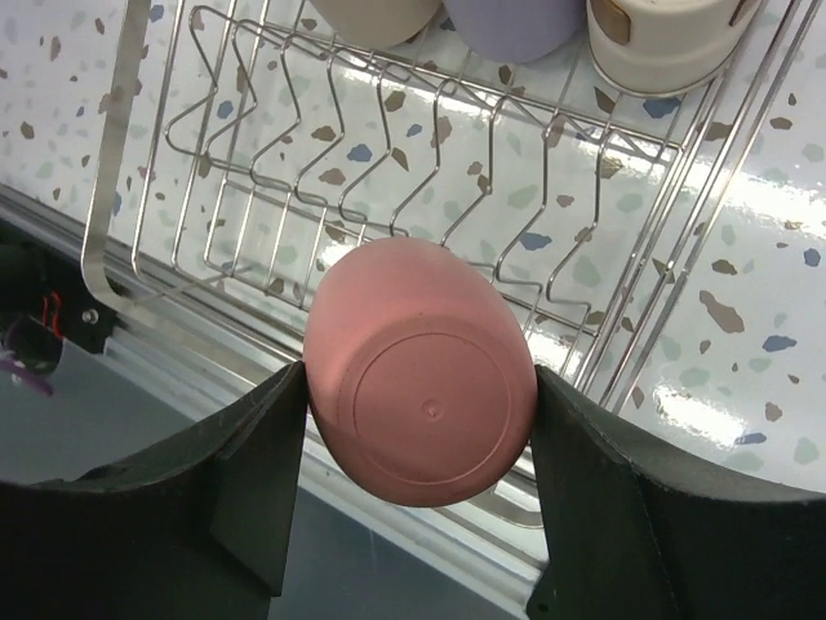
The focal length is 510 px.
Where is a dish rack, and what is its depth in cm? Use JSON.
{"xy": [293, 145], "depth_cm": 36.9}
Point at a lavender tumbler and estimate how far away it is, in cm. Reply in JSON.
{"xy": [506, 31], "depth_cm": 25.1}
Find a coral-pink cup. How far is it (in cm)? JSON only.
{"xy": [422, 377], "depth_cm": 11.6}
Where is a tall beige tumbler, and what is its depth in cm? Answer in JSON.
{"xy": [380, 25], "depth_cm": 28.3}
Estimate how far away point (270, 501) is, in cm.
10.8
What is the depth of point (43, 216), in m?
0.460
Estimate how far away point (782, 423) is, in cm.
28.6
